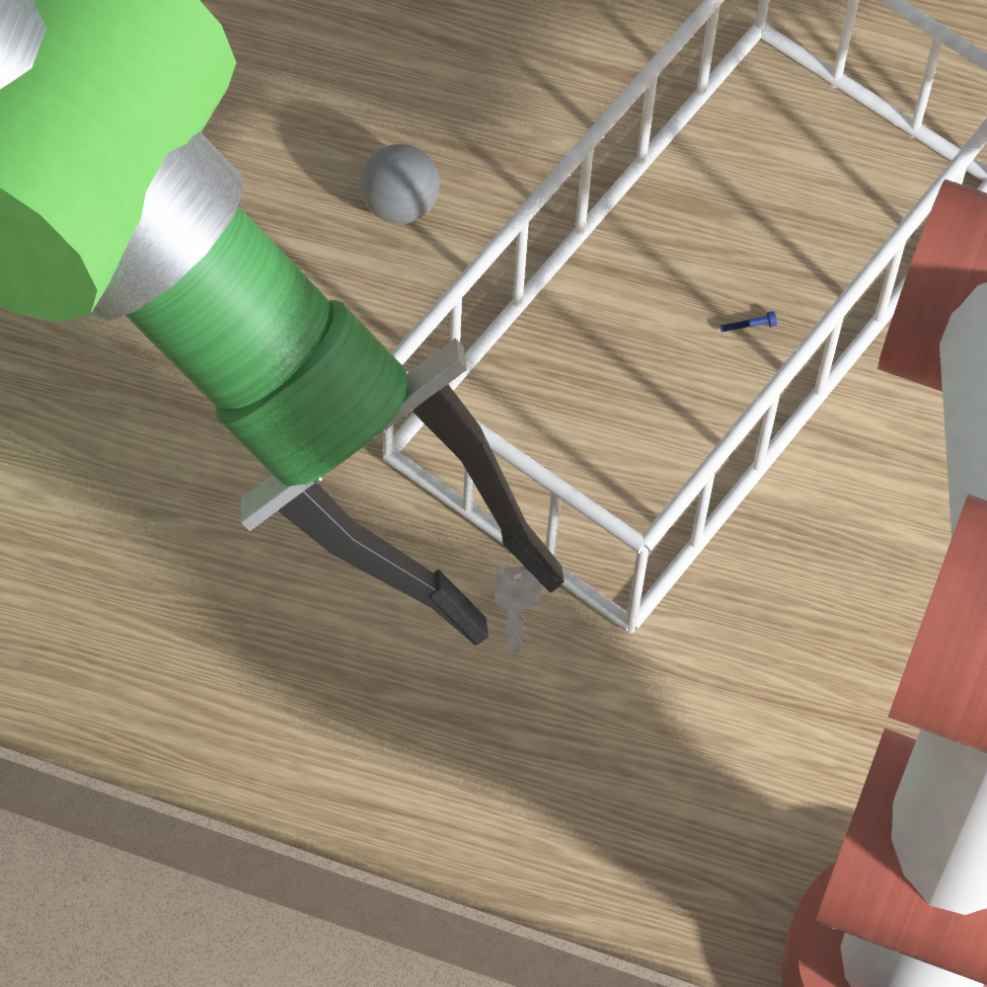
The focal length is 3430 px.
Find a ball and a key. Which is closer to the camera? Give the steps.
Ball: at (400, 184), depth ≈ 169.2 cm
Key: at (515, 600), depth ≈ 146.1 cm
Depths: 146.1 < 169.2
Answer: key
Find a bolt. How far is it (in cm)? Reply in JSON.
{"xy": [751, 323], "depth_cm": 170.0}
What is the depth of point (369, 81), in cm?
176.0
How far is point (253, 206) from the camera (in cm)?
172.6
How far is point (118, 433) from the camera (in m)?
1.67
